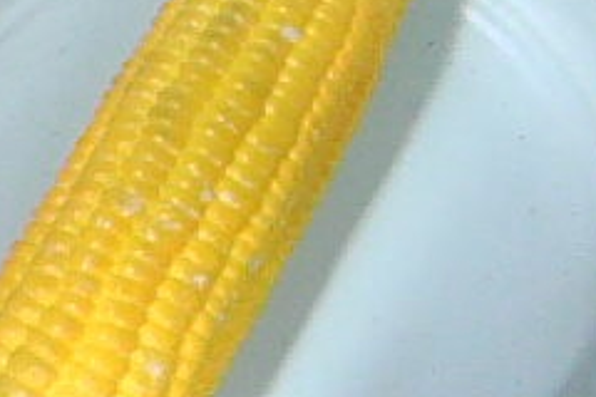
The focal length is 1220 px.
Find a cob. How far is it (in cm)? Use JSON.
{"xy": [110, 323], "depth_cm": 21.6}
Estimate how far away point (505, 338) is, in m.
0.26
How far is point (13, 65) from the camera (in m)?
0.28
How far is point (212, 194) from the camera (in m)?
0.22
